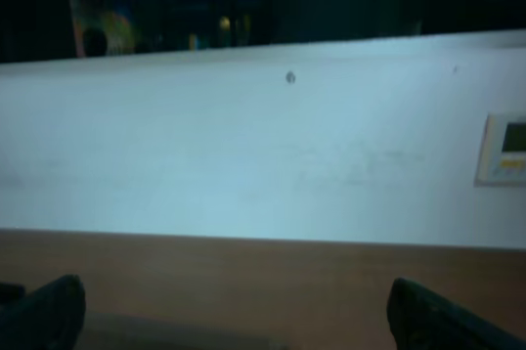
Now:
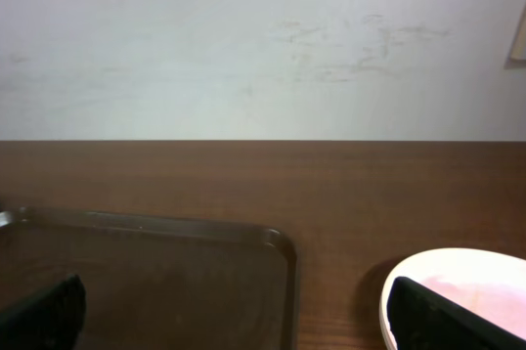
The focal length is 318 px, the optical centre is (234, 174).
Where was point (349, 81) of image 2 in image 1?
[342, 192]
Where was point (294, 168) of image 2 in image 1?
[295, 271]
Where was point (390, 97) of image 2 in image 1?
[379, 206]
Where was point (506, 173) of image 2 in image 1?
[486, 283]
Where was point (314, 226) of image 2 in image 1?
[313, 335]
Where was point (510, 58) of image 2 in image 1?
[477, 179]
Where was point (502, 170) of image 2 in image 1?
[482, 280]
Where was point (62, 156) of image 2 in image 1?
[84, 250]
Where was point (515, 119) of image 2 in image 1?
[491, 229]
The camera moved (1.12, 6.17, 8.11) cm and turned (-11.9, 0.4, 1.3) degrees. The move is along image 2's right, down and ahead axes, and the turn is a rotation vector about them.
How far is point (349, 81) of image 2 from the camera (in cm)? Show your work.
Match in image 1: (342, 192)
Lens distortion: small
Corrected for the turn = (342, 192) rotated by (11.9, -0.4, -1.3) degrees = (340, 123)
Disparity in y = 123 - 81 = 42 px
Pixels from centre = 123 - 174 = -51 px
Depth = (focal length * move down - pixels from centre * move ahead) / disparity = (318 * 6.17 - (-51) * 8.11) / 42 = (1962.06 - (-413.61)) / 42 = 2375.67 / 42 = 56.6 cm
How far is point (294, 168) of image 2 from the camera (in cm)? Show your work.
Match in image 1: (295, 271)
Lens distortion: small
Corrected for the turn = (295, 271) rotated by (11.9, -0.4, -1.3) degrees = (292, 201)
Disparity in y = 201 - 168 = 33 px
Pixels from centre = 201 - 174 = 27 px
Depth = (focal length * move down - pixels from centre * move ahead) / disparity = (318 * 6.17 - 27 * 8.11) / 33 = (1962.06 - 218.97) / 33 = 1743.09 / 33 = 52.8 cm
